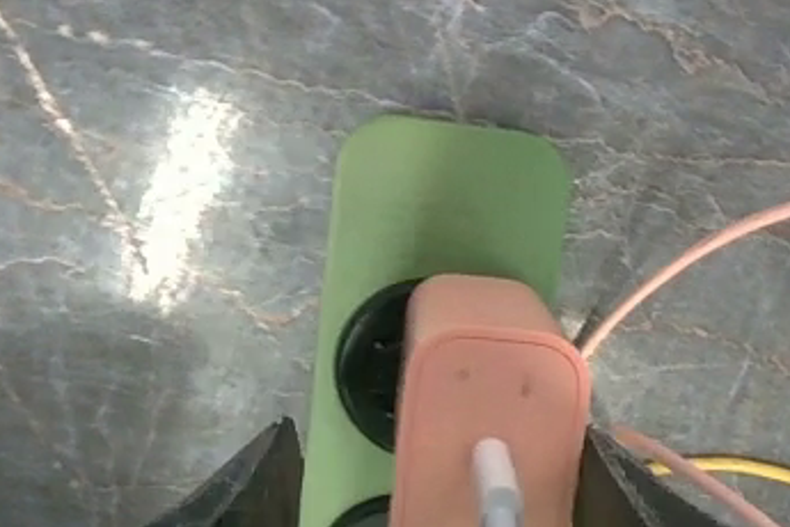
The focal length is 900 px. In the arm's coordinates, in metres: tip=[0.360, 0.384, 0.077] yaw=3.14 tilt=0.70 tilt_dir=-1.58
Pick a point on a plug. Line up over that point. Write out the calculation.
Plug: at (493, 372)
Going straight down, the gripper lands at: (435, 447)
Offset right in the image ≈ 0.008 m
Offset up in the image ≈ 0.016 m
Image right, in the arm's axes = (cos(yaw), sin(yaw)) = (cos(3.14), sin(3.14)) = (-1.000, 0.002)
Image up, in the arm's axes = (-sin(yaw), cos(yaw)) = (-0.002, -1.000)
Move = offset right × image right + offset up × image up = 0.008 × (-1.000, 0.002) + 0.016 × (-0.002, -1.000) = (-0.008, -0.016) m
New position = tip + move = (0.360, 0.384) + (-0.008, -0.016) = (0.352, 0.368) m
Length of the move = √((-0.008)² + (-0.016)²) = 0.018 m
Lined up before the move (within 0.02 m)? 0.018 < 0.02, so yes
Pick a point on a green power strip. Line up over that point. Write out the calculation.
Green power strip: at (433, 195)
Going straight down, the gripper lands at: (435, 447)
Offset right in the image ≈ 0.000 m
Offset up in the image ≈ 0.040 m
Image right, in the arm's axes = (cos(yaw), sin(yaw)) = (cos(3.14), sin(3.14)) = (-1.000, 0.002)
Image up, in the arm's axes = (-sin(yaw), cos(yaw)) = (-0.002, -1.000)
Move = offset right × image right + offset up × image up = 0.000 × (-1.000, 0.002) + 0.040 × (-0.002, -1.000) = (0.000, -0.040) m
New position = tip + move = (0.360, 0.384) + (0.000, -0.040) = (0.360, 0.344) m
Length of the move = √(0.000² + (-0.040)²) = 0.040 m
Lined up before the move (within 0.02 m)? 0.040 ≥ 0.02, so no
